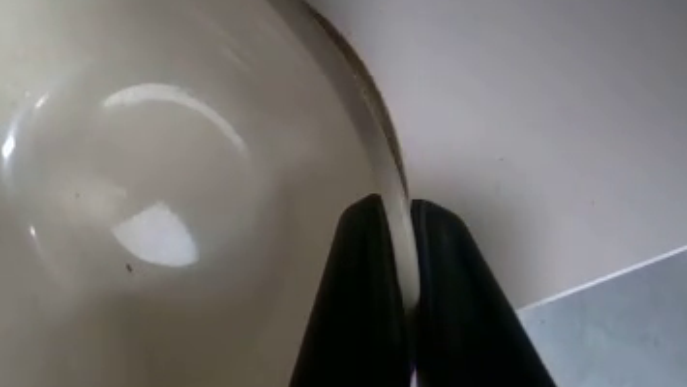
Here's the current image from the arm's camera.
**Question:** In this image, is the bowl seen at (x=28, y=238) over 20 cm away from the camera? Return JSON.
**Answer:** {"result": false}

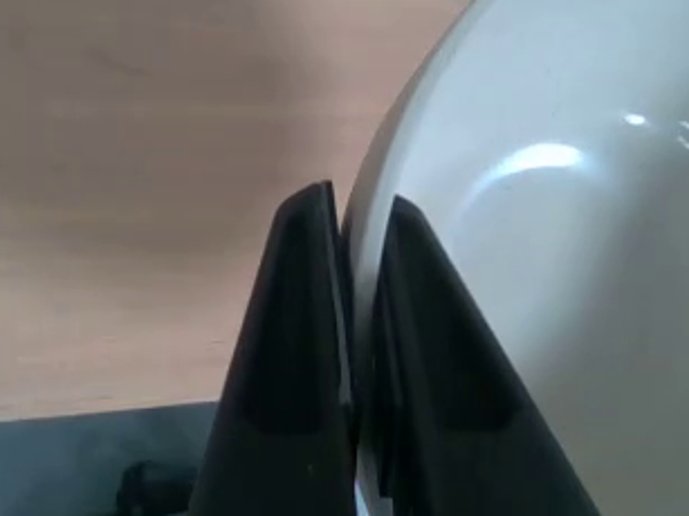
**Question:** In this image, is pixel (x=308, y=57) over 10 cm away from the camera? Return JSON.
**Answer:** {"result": true}

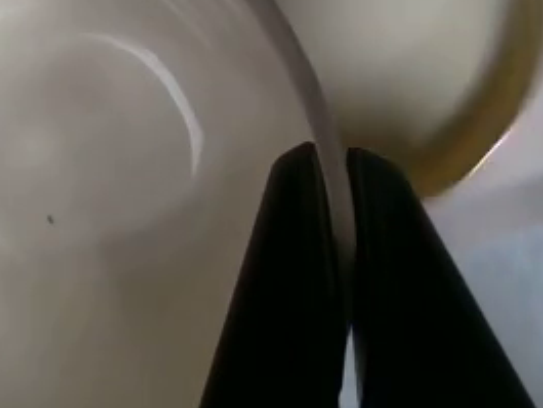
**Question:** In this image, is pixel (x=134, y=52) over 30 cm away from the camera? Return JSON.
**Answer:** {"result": false}

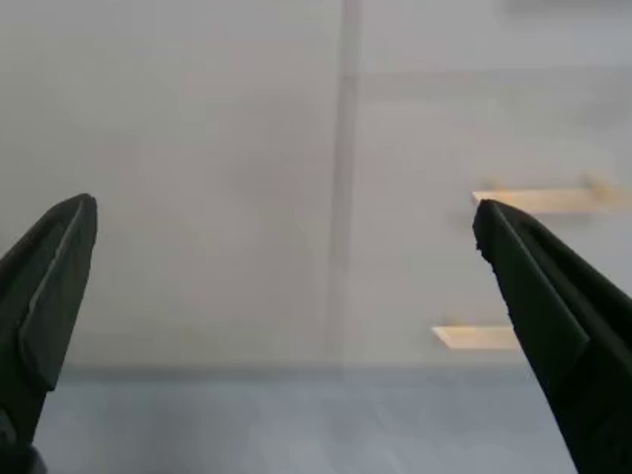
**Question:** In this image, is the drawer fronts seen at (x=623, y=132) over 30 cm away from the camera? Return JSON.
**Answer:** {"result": true}

